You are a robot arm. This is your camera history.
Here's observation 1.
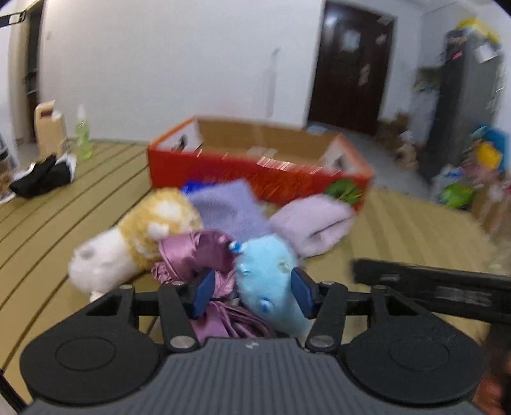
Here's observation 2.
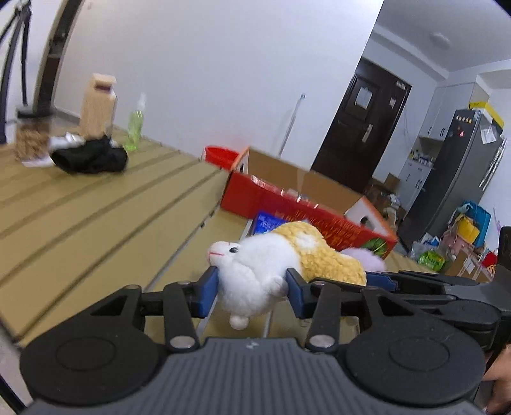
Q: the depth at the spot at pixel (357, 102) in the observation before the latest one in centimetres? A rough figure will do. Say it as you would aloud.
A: Three hundred ten centimetres
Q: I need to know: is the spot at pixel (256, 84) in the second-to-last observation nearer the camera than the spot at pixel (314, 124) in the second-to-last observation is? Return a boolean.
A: True
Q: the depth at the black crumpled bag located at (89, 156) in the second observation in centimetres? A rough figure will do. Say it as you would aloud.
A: Thirty-one centimetres
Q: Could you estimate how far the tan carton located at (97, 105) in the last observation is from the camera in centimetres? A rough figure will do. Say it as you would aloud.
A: Forty-one centimetres
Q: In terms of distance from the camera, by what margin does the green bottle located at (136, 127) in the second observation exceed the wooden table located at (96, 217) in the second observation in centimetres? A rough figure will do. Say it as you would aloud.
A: Twenty-one centimetres
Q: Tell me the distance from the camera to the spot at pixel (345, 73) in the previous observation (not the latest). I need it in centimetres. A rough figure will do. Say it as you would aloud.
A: Two hundred ninety-two centimetres
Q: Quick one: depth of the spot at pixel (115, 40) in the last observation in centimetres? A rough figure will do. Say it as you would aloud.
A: One hundred forty-five centimetres
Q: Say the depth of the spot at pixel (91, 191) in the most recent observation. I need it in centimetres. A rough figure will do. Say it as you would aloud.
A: Twenty-nine centimetres
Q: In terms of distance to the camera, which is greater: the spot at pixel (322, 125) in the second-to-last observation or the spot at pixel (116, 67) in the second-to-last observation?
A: The spot at pixel (322, 125) in the second-to-last observation
